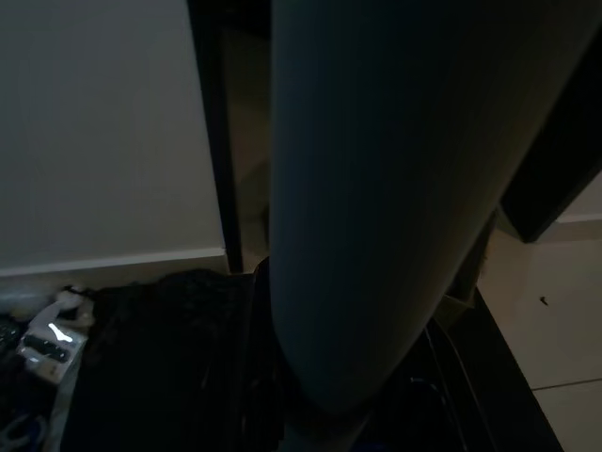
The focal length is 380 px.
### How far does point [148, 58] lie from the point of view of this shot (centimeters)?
About 50.2 centimeters

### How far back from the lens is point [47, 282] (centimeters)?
About 80.2 centimeters

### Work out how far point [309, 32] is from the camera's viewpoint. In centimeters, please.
About 4.1 centimeters

